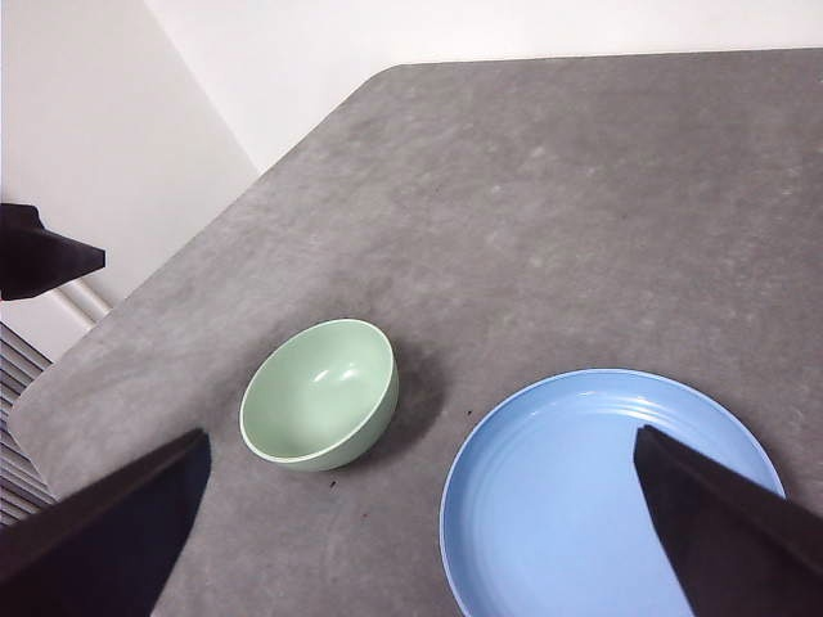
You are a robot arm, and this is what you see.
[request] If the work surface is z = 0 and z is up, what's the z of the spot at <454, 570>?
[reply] 1.9 cm.
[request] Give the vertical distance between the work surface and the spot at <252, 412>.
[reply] 4.0 cm.
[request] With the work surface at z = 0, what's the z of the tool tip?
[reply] 27.2 cm.
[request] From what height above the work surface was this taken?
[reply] 37.4 cm.
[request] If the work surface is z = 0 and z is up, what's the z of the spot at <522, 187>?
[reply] 0.0 cm.
